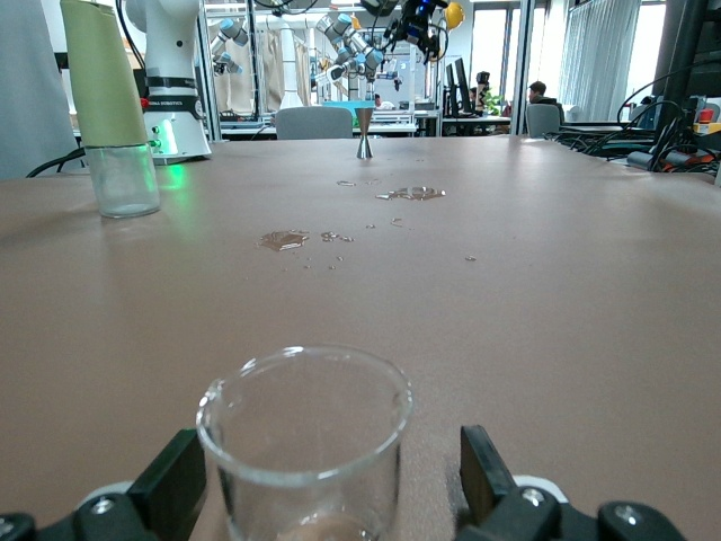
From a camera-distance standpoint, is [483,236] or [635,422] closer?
[635,422]

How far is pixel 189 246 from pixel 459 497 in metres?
0.347

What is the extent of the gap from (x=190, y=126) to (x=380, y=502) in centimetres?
107.5

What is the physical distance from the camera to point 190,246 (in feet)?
1.358

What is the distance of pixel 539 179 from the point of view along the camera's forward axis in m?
0.723

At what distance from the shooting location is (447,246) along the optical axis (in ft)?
1.315

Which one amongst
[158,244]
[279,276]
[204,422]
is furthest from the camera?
[158,244]

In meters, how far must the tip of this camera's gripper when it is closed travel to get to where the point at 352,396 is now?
0.032

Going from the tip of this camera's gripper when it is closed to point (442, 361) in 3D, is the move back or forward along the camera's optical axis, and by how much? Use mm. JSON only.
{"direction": "forward", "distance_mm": 59}

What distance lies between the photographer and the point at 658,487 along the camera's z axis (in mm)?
148

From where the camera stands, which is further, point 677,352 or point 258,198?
point 258,198

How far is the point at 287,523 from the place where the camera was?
13.5 cm

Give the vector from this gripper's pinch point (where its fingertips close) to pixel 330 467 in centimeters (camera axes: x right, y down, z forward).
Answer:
(-0.1, 1.1, -0.5)

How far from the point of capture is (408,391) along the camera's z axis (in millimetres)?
196

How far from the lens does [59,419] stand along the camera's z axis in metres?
0.186

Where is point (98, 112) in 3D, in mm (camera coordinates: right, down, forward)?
(-296, -179, 483)

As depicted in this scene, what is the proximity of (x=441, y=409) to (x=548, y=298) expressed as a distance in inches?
5.72

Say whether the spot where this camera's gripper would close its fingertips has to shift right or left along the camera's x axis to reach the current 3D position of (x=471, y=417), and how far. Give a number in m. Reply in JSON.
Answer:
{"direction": "right", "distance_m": 0.056}

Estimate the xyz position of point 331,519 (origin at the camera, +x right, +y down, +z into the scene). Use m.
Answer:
(-0.010, 0.078, 0.137)

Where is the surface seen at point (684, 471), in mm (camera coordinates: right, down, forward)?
(115, 71, 155)

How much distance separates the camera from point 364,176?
0.795 metres

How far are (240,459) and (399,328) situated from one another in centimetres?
12.3

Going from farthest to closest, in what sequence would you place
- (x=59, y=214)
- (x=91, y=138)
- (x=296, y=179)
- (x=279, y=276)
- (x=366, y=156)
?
(x=366, y=156) > (x=296, y=179) > (x=59, y=214) > (x=91, y=138) > (x=279, y=276)

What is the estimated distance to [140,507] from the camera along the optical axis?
4.35 inches

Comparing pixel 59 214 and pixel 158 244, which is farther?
pixel 59 214

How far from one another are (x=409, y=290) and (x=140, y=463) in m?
0.197

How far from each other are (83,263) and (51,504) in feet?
0.912
